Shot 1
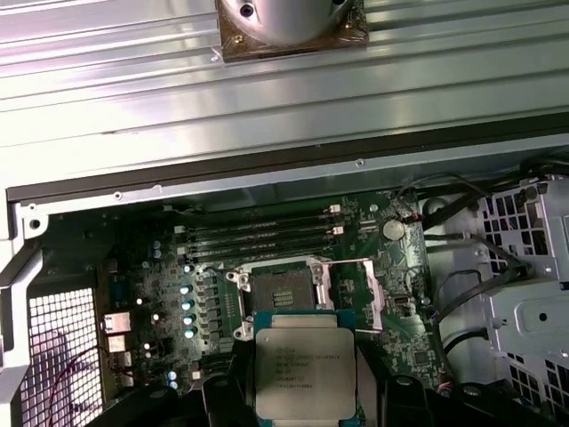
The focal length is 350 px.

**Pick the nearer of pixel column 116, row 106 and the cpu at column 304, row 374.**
The cpu at column 304, row 374

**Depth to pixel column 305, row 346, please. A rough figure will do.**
Around 6 inches

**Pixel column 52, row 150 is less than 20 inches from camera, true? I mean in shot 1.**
Yes

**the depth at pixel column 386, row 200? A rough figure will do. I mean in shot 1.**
Around 14 inches

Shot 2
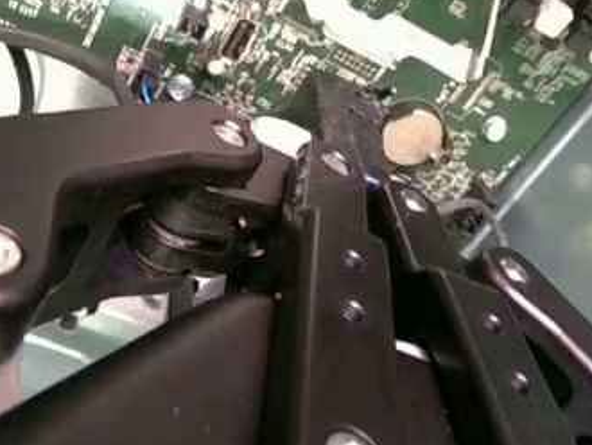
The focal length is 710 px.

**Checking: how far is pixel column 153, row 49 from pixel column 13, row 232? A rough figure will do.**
Around 6 inches

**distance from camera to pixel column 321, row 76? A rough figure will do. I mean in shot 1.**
Around 15 inches

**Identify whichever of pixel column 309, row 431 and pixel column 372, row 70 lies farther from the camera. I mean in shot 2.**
Pixel column 372, row 70

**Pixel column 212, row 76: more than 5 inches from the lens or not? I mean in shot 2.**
Yes

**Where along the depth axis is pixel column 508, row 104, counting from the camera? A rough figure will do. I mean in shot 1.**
Around 14 inches

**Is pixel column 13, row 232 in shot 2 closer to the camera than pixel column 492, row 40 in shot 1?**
Yes

